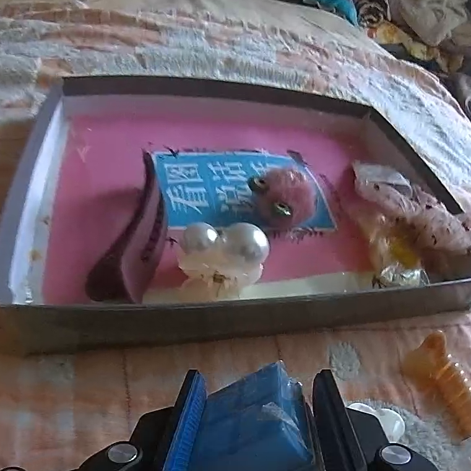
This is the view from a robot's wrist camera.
Q: Any idea how wide the pink fluffy charm near (286, 191) is?
A: approximately 3.8 centimeters
Q: Measure the straight-line distance from the cardboard tray near (46, 328) to the small blue box near (252, 442).
A: approximately 10.1 centimeters
